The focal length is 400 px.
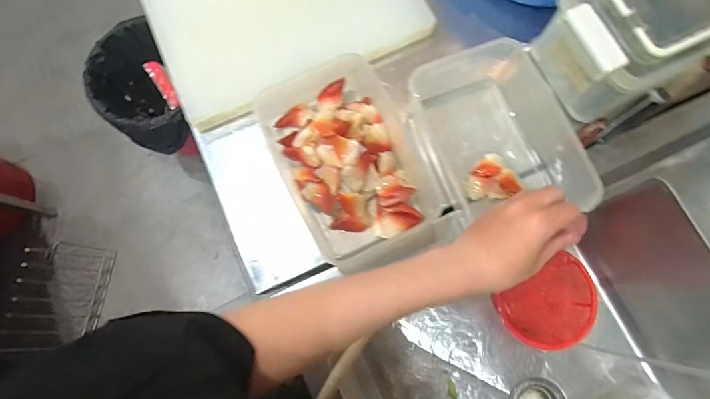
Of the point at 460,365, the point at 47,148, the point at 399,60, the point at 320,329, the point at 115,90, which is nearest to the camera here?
the point at 320,329

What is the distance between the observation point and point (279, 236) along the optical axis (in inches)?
24.25

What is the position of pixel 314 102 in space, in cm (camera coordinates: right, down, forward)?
(-5.9, -14.3, 58.1)

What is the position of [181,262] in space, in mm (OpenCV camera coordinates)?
(-632, 230, 1444)

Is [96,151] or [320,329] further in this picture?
[96,151]

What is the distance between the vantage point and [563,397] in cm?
79.4

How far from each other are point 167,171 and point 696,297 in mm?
1533

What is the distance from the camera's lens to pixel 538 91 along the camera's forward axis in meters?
0.585

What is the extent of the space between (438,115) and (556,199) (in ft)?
0.856

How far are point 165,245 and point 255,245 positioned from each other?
40.93 inches

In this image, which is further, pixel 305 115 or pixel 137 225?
pixel 137 225

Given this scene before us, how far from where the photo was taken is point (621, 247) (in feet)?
2.562

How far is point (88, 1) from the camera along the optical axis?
1512 millimetres

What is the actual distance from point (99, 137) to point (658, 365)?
1.755 m

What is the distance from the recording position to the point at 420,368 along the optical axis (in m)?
0.808

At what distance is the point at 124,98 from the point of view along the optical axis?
1252mm

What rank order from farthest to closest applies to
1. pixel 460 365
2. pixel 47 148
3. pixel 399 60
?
pixel 47 148 → pixel 460 365 → pixel 399 60

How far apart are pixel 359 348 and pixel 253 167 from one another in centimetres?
31.7

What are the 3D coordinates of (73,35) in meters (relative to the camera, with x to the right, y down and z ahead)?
(-1.094, -0.640, 1.539)

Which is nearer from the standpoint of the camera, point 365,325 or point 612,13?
point 365,325

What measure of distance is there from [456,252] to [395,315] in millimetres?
80

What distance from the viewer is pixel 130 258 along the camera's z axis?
1.461 meters

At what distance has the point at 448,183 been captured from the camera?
1.850 ft
